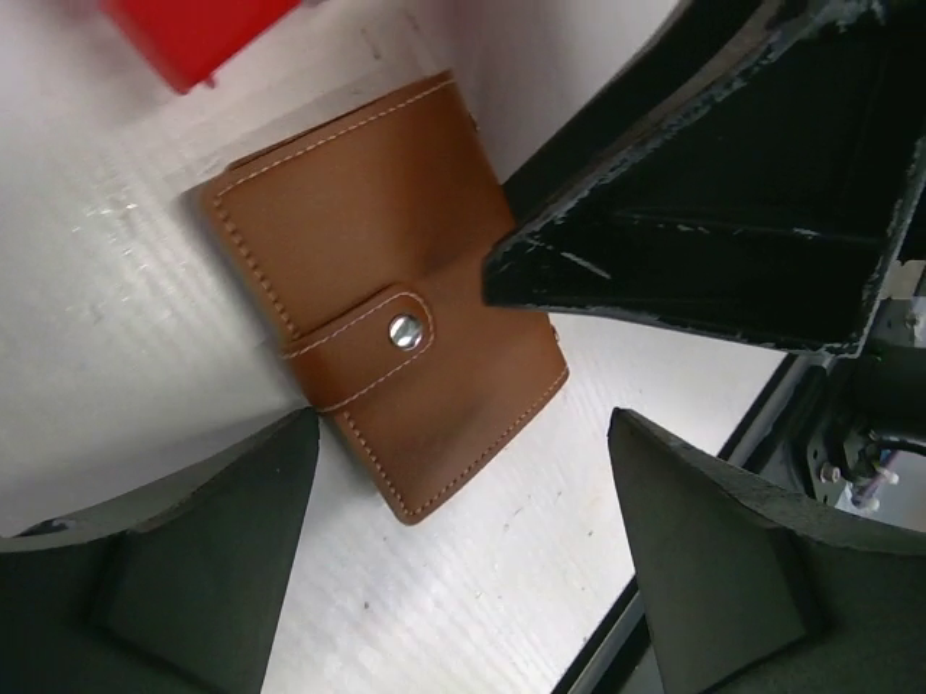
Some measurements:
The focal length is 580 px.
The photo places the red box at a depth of four inches.
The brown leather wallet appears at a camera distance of six inches.
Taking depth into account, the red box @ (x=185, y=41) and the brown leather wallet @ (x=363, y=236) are two inches apart.
